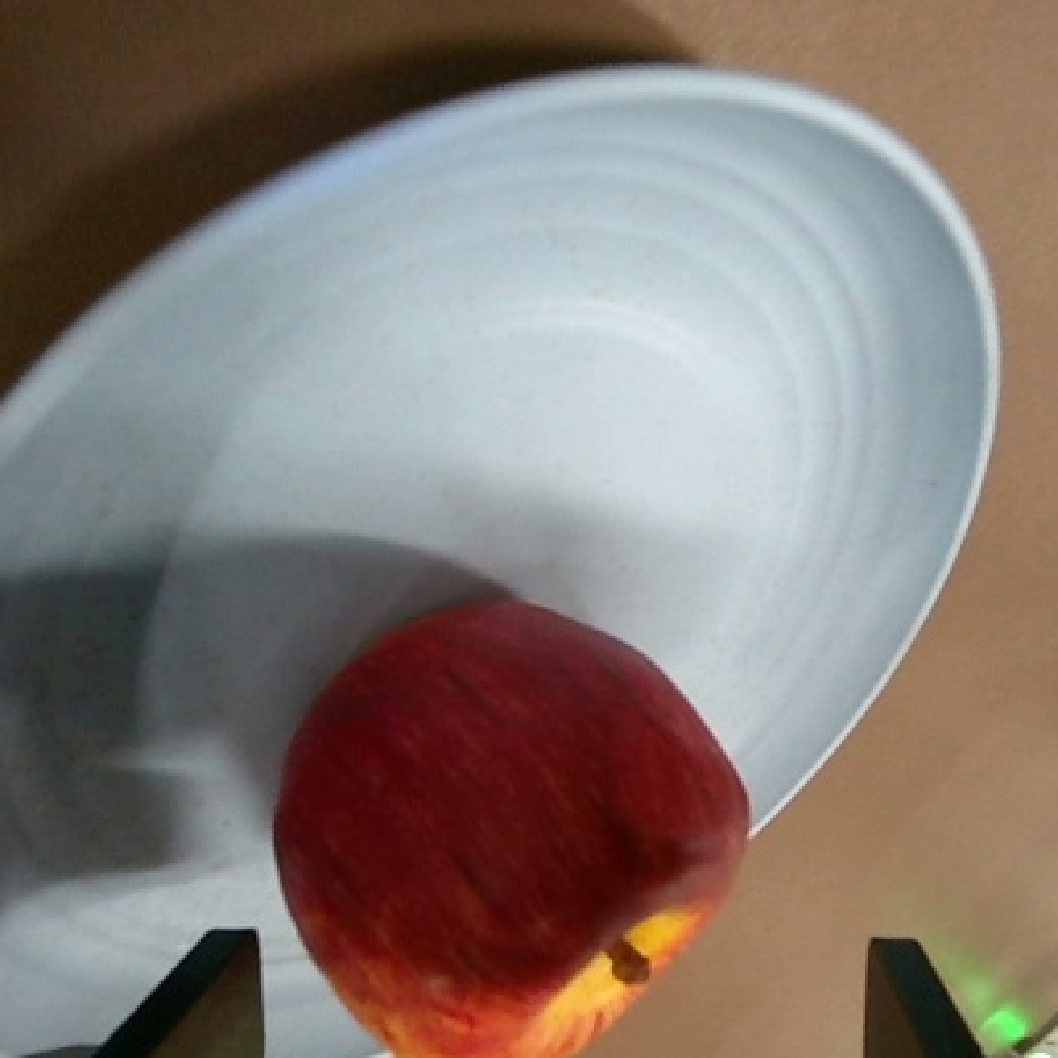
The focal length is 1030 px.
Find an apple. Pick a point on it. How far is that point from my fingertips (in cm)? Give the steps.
Where the fingertips would meet: pixel (566, 996), depth ≈ 16.4 cm
Apple: pixel (505, 837), depth ≈ 13.6 cm
Forward = object depth − fingertip depth = 13.6 − 16.4 = -2.8 cm
Right of the fingertips ≈ -0.6 cm
Down from the fingertips ≈ -3.2 cm
Total distance = √(forward² + right² + down²) = √((-2.8)² + (-0.6)² + (-3.2)²) = 4.3 cm
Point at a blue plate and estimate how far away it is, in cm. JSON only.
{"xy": [571, 312], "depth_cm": 15.2}
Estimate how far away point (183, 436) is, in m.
0.13
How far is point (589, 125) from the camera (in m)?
0.13
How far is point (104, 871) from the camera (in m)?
0.16
